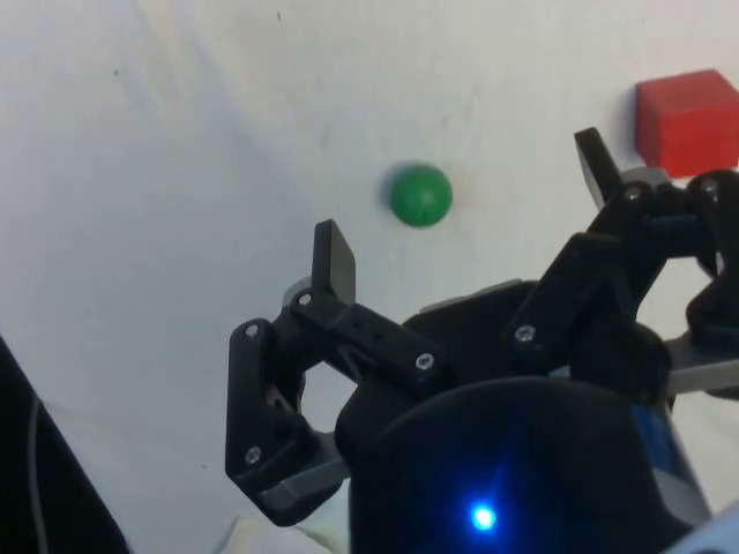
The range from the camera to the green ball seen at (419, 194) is 18.4 in.
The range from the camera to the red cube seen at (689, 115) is 16.6 in.
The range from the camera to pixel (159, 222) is 20.6 in.
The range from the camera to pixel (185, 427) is 26.3 in.
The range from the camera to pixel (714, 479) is 28.2 in.
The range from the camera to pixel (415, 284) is 22.1 in.
